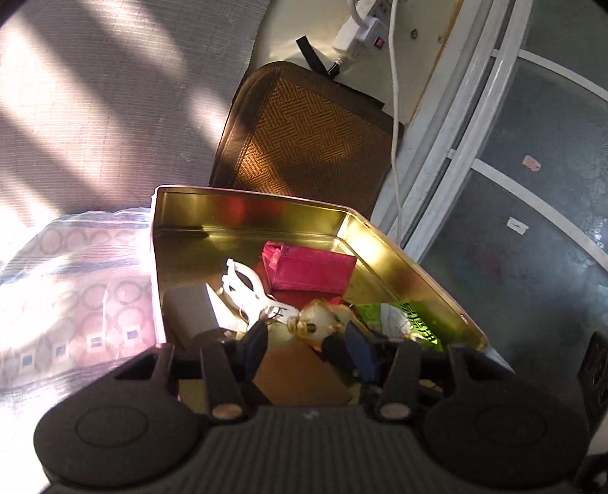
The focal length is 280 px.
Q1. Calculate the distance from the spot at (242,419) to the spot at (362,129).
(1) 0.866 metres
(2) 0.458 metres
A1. (2) 0.458 metres

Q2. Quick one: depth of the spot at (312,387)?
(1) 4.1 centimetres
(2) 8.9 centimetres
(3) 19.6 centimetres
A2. (3) 19.6 centimetres

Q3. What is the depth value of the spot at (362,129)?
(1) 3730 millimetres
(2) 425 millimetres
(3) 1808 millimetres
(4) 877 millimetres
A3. (2) 425 millimetres

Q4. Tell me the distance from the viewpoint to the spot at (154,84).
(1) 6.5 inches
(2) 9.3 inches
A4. (2) 9.3 inches

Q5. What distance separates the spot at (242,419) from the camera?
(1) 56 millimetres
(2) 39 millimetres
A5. (1) 56 millimetres

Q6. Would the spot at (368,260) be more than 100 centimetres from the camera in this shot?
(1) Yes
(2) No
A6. (2) No

